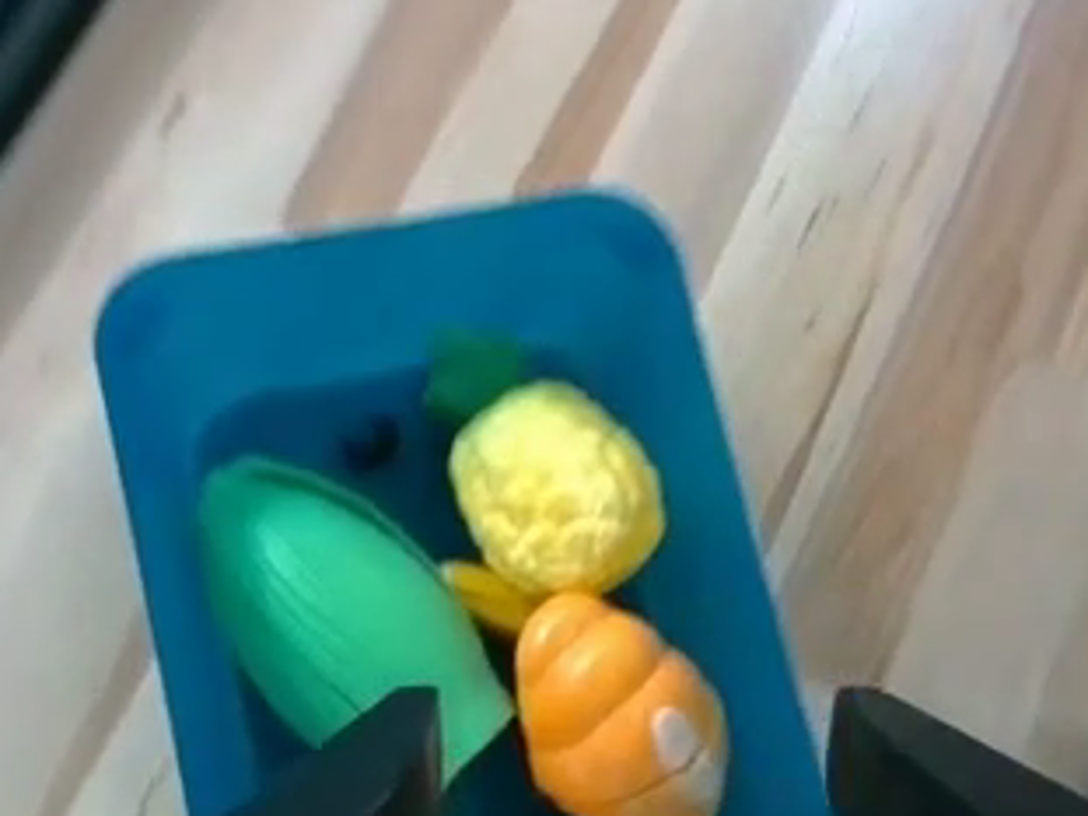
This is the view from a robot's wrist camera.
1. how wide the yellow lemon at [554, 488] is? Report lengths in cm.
Somewhere near 4.4 centimetres.
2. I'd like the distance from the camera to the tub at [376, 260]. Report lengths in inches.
Close to 9.9 inches.
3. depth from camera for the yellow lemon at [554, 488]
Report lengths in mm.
Roughly 257 millimetres from the viewpoint.
